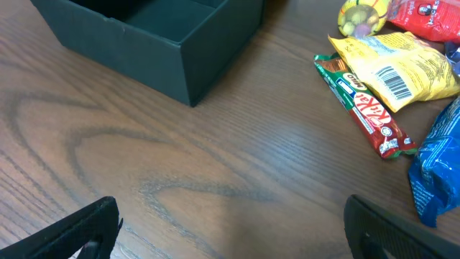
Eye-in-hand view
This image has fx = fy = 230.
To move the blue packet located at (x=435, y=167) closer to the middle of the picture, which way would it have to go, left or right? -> left
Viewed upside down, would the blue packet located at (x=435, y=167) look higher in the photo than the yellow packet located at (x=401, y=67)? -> yes
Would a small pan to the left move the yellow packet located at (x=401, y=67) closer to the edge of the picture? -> yes
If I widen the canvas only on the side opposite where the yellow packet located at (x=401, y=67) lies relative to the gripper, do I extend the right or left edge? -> left
